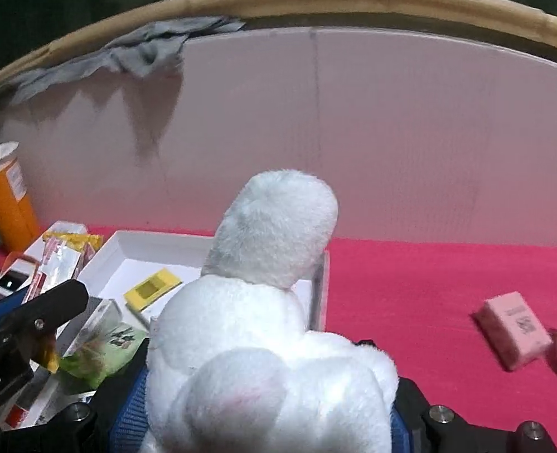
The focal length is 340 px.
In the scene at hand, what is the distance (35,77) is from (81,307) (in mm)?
395

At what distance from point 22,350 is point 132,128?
342 mm

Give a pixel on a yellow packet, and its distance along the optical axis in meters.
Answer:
(151,287), 0.325 meters

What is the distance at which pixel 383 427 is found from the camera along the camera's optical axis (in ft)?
0.220

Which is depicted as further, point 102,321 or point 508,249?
point 508,249

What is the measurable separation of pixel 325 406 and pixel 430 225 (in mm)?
379

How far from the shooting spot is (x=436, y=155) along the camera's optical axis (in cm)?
35.4

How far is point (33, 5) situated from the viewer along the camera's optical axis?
18.41 inches

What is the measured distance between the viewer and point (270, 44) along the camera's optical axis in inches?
12.53

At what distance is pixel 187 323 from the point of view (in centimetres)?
8.6

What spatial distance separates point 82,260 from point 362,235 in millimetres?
331

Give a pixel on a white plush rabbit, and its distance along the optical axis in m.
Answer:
[266, 360], 0.073 m

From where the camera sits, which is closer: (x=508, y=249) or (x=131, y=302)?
(x=131, y=302)

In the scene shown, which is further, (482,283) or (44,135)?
(44,135)

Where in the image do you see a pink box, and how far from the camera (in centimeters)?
(514, 329), 25.0 centimeters

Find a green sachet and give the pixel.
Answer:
(101, 351)

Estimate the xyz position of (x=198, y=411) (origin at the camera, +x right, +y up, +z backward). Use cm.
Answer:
(-1.7, -4.0, -6.6)

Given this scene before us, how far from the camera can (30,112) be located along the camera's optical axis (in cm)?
38.2

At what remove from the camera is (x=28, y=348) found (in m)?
0.111

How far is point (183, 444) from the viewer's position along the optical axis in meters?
0.068

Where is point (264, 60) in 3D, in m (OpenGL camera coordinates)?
(-0.013, 0.173, -0.328)
